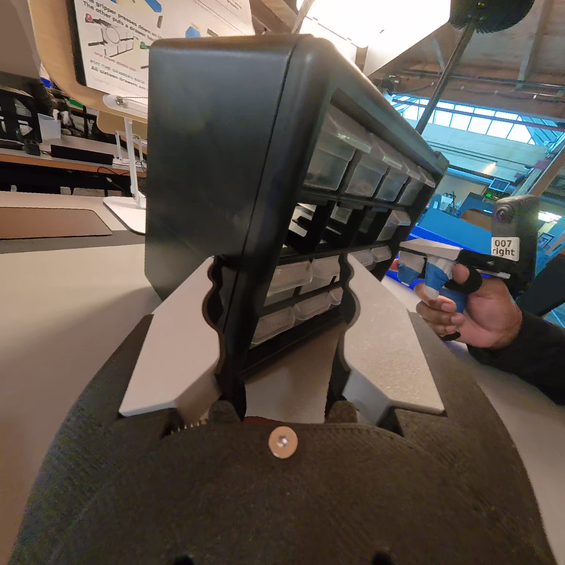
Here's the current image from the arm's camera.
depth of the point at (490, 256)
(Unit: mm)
268 mm
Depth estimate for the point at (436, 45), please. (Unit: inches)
150.8 in
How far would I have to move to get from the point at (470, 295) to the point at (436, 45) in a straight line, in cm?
568.3 cm
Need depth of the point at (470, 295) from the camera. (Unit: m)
0.306 m
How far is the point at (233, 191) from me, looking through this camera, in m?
0.129 m
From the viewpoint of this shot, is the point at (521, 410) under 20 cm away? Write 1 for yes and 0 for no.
0
